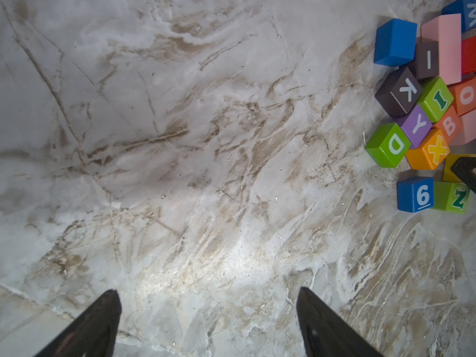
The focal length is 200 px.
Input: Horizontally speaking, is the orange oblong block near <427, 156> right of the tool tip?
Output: yes
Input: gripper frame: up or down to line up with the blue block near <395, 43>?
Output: up
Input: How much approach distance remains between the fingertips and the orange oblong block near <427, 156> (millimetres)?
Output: ~125 mm
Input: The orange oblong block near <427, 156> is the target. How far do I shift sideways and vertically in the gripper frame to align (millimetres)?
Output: 214 mm to the right; 23 mm up
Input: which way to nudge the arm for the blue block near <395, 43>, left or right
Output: right
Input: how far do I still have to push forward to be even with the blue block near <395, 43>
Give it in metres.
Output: ~0.150 m
